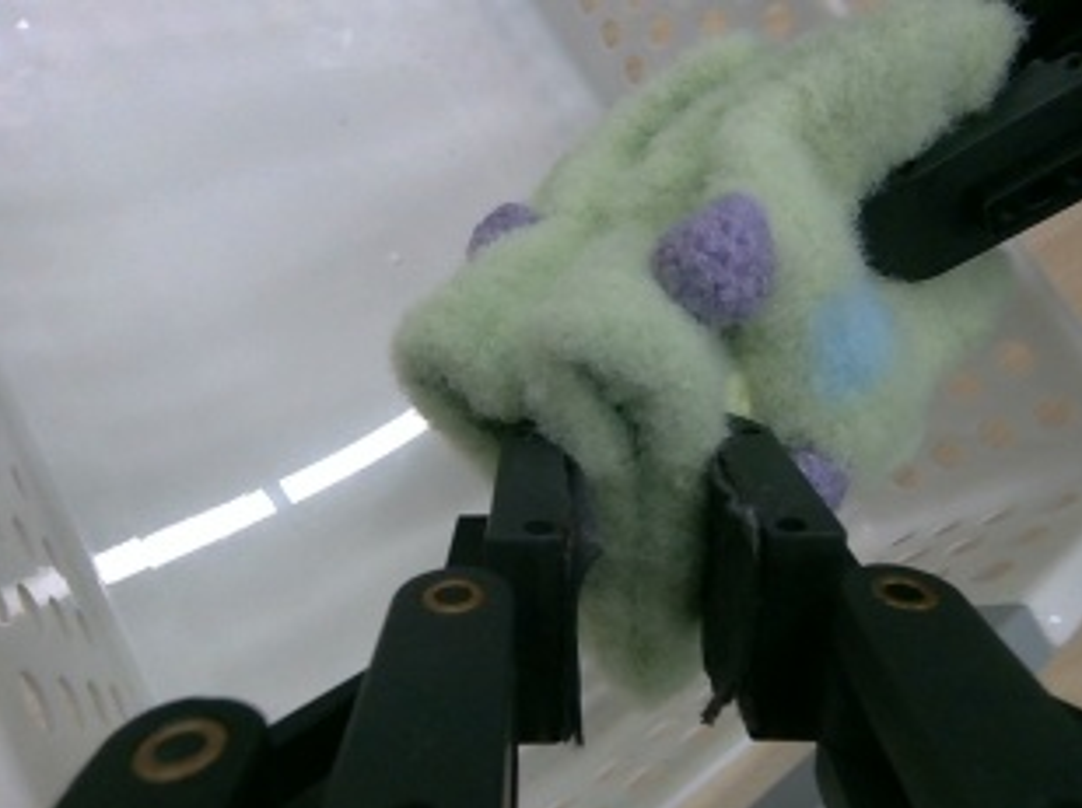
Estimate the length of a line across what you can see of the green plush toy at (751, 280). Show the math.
True span ≈ 6.8 cm
Edges: (597, 129), (916, 443)
Span in pixels = √((916 − 597)² + (443 − 129)²) = 448 px
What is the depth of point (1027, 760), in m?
0.049
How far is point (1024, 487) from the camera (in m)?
0.188
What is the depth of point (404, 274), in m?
0.212
